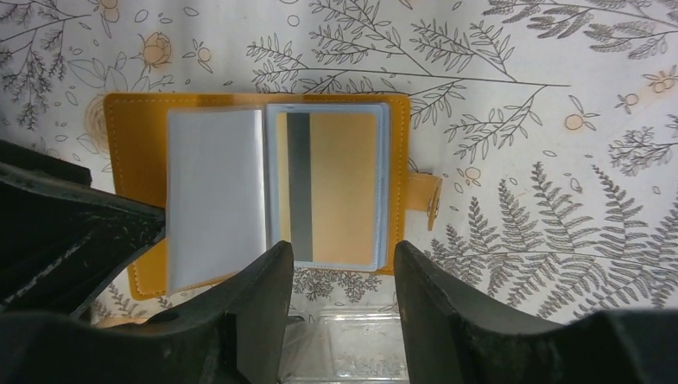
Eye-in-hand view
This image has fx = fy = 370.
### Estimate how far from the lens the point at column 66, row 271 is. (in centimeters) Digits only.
13.8

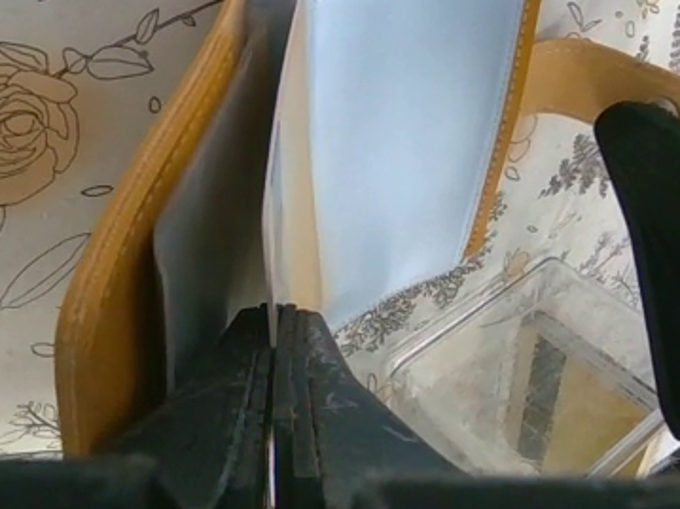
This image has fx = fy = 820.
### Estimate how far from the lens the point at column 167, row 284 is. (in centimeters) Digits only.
11.7

